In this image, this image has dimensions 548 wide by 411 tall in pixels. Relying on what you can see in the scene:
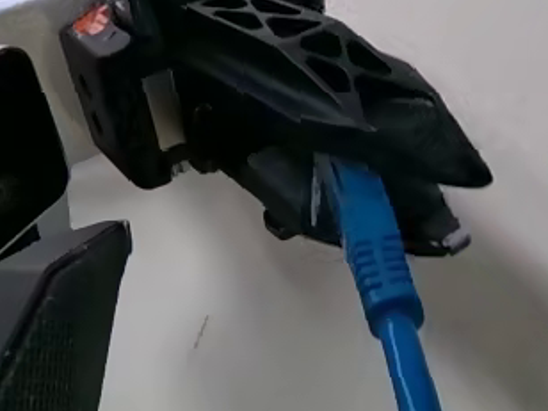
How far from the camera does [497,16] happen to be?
0.27 metres

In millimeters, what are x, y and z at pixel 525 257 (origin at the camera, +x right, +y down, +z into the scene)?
(74, 15, 204)

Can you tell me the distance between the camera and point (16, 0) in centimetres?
17.5

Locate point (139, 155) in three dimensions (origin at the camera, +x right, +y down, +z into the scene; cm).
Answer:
(-3.4, -1.3, 18.0)

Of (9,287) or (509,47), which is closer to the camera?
(9,287)

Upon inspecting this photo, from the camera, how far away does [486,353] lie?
0.19 m

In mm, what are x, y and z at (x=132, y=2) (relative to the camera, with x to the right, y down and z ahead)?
(-33, -48, 164)

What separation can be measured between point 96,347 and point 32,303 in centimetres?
1.8

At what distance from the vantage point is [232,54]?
6.22 inches

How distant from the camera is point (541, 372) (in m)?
0.18

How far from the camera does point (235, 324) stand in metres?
0.24

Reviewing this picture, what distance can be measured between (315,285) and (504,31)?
4.85 inches

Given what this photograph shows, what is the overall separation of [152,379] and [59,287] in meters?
0.18

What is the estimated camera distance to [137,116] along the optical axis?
174 mm

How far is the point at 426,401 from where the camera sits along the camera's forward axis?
10.9cm

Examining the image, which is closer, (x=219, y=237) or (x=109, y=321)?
(x=109, y=321)

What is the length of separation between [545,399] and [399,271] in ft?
0.28

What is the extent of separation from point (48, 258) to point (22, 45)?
0.366 feet

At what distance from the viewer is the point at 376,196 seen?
0.428ft

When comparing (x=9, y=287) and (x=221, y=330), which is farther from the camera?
(x=221, y=330)
